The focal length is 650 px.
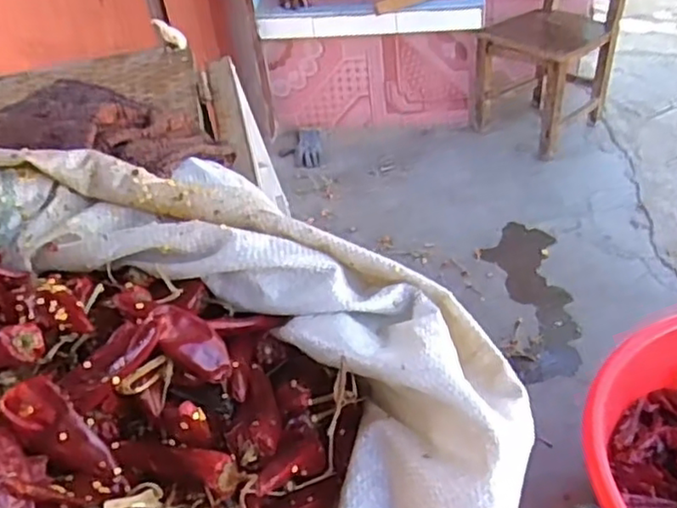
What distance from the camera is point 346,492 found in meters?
0.374

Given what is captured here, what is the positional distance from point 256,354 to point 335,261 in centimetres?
8.7

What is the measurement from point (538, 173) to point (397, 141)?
394mm

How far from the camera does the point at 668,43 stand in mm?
1747

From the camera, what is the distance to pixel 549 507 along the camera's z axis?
98.7 centimetres

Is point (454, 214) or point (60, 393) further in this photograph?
point (454, 214)

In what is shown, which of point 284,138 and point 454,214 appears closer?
point 454,214

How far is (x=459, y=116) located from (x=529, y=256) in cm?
48.8

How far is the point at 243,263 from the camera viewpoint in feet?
1.474

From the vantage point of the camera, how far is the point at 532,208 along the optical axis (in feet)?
4.816

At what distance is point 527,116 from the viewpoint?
1696 millimetres

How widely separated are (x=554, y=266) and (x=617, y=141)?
408mm

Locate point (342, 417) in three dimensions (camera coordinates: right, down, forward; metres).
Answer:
(0.003, 0.109, 0.430)

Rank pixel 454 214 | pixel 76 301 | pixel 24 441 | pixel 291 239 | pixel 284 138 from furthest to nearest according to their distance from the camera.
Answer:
pixel 284 138 > pixel 454 214 > pixel 291 239 > pixel 76 301 > pixel 24 441

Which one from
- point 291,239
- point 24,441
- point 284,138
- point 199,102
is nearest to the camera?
point 24,441

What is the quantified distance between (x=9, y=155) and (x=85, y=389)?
19.7cm

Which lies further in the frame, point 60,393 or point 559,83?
point 559,83

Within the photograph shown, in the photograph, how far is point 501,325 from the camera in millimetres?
1289

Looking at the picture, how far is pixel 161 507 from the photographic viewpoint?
37.0 cm

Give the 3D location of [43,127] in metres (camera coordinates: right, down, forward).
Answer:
(-0.254, -0.108, 0.594)

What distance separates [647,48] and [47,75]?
1.497 meters

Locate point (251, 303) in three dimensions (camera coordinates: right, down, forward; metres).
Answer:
(-0.059, 0.035, 0.457)

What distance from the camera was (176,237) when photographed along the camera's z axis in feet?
1.487
